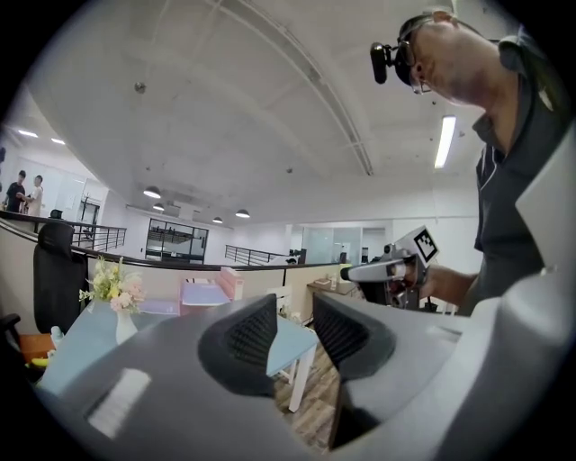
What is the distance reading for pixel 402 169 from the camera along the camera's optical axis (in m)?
2.79

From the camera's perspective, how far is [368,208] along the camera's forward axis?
3236 millimetres

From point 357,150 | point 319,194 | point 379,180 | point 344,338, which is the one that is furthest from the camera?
point 319,194

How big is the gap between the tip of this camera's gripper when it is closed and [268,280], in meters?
1.42

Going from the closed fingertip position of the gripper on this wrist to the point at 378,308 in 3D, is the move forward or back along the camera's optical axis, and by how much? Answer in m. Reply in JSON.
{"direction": "back", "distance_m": 0.054}

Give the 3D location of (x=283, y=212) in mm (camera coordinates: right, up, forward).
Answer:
(-247, 614, 4912)

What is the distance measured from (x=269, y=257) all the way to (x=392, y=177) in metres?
5.03

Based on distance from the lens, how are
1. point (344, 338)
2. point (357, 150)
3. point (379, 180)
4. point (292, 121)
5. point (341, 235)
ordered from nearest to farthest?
1. point (344, 338)
2. point (292, 121)
3. point (357, 150)
4. point (379, 180)
5. point (341, 235)

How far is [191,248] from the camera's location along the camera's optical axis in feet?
19.61

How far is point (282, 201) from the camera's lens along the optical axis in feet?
16.48

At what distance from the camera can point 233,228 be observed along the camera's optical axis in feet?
21.76

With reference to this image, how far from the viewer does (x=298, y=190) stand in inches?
183.51

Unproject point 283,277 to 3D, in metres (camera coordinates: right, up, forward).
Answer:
(-0.072, -0.602, 1.599)

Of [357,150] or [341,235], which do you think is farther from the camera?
[341,235]

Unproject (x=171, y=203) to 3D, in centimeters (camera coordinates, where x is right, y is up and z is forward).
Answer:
(-531.2, 115.7, 488.5)

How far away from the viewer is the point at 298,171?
3972 millimetres

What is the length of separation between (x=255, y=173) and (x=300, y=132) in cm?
213.6

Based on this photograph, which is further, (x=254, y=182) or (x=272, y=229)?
(x=272, y=229)

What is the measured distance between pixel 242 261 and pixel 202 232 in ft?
8.97

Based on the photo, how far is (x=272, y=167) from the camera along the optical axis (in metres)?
3.89

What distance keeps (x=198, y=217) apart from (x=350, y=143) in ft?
22.93

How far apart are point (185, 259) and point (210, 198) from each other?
11.105 feet

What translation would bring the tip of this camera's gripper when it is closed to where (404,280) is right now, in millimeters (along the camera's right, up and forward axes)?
(221, -50, 103)

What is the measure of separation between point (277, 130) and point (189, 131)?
7.156 feet

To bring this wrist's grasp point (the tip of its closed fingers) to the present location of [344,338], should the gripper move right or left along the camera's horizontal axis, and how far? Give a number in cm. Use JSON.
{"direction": "right", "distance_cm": 2.1}

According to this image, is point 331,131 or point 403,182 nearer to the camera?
point 331,131

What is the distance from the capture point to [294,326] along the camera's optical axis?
0.78 metres
